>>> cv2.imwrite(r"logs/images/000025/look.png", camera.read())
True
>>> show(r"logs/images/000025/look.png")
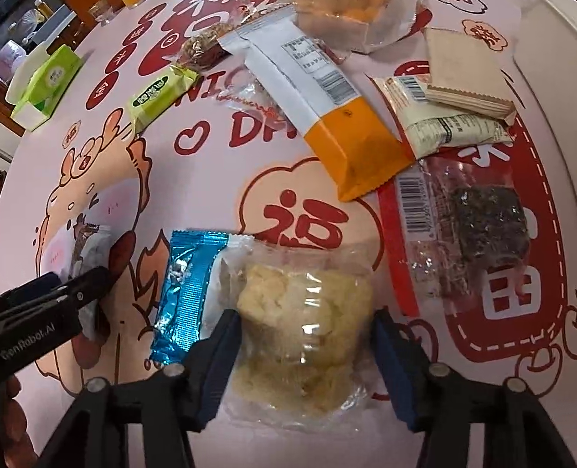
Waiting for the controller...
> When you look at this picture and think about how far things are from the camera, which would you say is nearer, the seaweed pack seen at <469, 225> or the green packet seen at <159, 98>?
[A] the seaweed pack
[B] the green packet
A
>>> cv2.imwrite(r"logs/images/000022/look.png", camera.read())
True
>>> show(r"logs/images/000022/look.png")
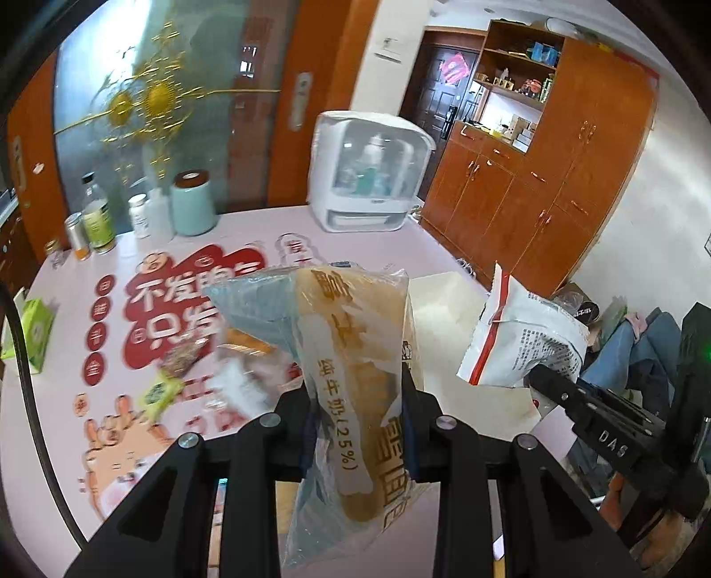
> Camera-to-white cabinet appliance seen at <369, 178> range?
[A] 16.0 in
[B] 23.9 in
B
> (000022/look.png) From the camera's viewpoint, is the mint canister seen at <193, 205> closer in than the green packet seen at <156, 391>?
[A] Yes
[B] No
B
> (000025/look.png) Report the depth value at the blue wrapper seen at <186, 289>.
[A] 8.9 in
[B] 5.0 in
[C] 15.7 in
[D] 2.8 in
B
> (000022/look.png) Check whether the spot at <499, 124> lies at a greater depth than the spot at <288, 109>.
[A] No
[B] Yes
B
